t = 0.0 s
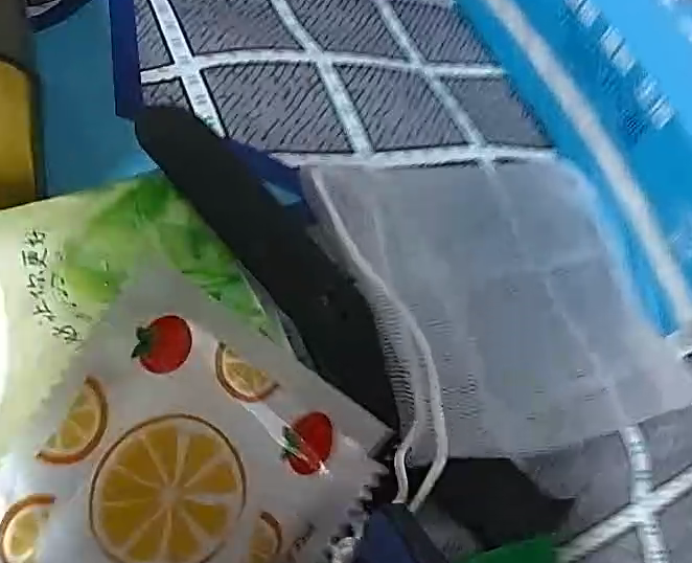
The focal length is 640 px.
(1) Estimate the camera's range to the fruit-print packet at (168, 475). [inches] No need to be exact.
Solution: 4 inches
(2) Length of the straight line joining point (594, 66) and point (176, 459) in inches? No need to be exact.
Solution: 7 inches
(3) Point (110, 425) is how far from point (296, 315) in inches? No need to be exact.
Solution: 2 inches
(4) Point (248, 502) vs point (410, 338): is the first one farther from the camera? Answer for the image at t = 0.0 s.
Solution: no
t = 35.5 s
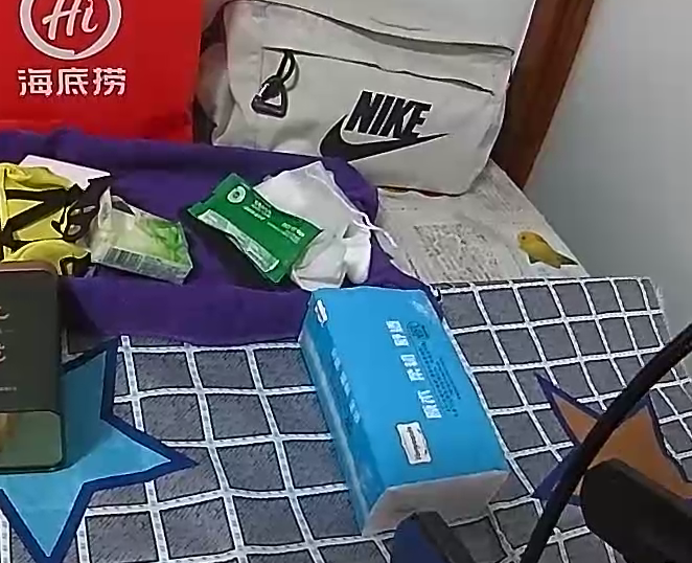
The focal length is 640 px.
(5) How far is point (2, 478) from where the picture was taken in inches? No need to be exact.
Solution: 13 inches
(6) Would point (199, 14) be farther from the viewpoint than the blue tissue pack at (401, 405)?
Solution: yes
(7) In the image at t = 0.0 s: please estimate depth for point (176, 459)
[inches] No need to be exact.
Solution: 4 inches
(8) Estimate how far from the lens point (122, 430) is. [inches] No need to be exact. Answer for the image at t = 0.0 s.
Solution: 4 inches
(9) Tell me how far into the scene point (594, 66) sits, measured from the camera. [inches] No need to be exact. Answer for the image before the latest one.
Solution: 8 inches
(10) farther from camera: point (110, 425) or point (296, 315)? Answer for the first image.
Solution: point (296, 315)
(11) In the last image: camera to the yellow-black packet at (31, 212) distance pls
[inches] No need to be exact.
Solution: 17 inches
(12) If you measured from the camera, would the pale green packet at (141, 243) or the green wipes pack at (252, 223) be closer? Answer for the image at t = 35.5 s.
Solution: the pale green packet
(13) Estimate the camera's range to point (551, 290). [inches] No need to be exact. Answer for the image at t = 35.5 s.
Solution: 23 inches
